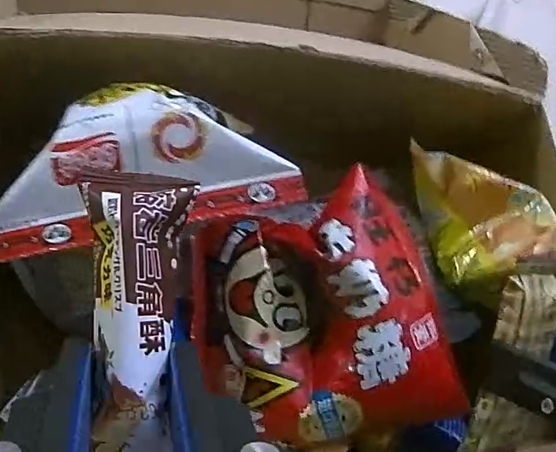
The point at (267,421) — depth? 6.9 inches.
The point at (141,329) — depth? 4.2 inches.
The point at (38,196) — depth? 5.5 inches.
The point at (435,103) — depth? 9.6 inches.
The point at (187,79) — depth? 7.6 inches.
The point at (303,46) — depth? 7.6 inches.
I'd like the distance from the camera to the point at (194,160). 6.0 inches.
